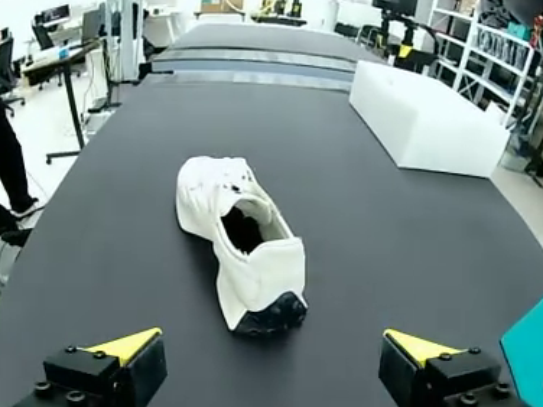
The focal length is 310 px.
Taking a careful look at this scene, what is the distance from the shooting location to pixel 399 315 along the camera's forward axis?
0.337 meters

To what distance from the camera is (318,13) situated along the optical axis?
3414 millimetres

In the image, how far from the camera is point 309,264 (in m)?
0.389

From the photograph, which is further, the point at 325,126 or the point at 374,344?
the point at 325,126

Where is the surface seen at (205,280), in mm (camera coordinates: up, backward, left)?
(-93, -353, 80)

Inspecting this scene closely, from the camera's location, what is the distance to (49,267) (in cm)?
33.0

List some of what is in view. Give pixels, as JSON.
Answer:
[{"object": "shoe", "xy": [240, 246]}]

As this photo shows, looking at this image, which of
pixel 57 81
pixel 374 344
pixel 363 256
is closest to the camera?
pixel 374 344

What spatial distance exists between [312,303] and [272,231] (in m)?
0.100

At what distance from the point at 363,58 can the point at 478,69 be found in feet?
9.849

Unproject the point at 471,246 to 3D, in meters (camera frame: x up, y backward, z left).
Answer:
(-0.069, -0.449, -0.353)

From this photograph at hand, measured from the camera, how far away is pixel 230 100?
2.630 feet

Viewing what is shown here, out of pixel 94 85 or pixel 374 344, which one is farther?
pixel 94 85

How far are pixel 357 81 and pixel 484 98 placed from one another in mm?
3782

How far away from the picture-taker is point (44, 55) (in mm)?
1412

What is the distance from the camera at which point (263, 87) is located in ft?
3.010

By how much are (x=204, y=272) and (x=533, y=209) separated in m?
3.067

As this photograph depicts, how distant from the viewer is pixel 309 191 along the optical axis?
0.511 m
